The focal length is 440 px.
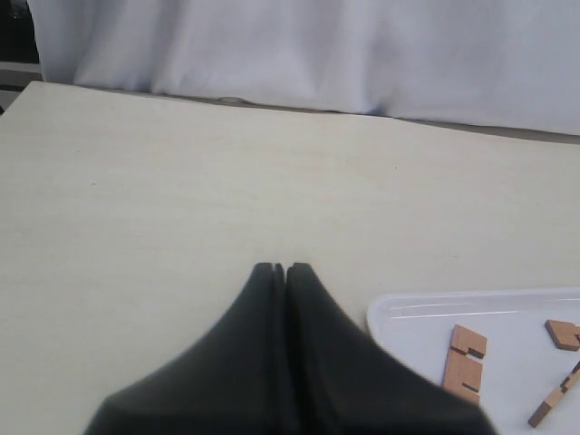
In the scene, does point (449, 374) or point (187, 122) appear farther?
point (187, 122)

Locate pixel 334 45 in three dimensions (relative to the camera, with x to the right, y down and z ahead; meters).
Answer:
(0.066, -0.216, 0.639)

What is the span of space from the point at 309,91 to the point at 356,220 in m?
0.28

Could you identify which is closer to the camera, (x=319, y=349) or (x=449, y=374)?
(x=319, y=349)

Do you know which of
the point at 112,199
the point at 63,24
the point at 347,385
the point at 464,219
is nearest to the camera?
the point at 347,385

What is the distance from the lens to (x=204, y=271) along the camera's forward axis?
1.238 feet

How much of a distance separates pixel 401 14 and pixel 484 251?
1.150 ft

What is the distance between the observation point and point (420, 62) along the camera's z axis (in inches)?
26.22

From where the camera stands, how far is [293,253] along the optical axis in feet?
1.35

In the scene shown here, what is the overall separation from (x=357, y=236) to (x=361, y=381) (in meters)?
0.39

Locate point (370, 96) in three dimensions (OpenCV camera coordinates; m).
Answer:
(0.130, -0.160, 0.707)

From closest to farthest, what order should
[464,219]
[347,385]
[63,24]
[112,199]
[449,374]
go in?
[347,385] → [449,374] → [112,199] → [464,219] → [63,24]

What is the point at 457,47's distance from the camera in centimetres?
65.0

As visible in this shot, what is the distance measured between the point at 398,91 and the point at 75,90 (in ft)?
1.56

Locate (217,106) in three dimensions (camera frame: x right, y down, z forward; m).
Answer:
(-0.105, -0.135, 0.664)

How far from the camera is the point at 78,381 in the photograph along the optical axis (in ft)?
0.93

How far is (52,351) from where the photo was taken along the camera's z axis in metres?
0.30

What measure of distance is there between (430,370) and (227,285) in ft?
0.55

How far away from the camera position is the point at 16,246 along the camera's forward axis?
37.0 centimetres

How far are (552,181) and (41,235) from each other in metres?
0.62

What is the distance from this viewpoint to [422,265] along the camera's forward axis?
427mm

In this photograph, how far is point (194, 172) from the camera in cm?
50.4

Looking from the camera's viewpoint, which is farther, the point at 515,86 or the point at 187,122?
the point at 515,86
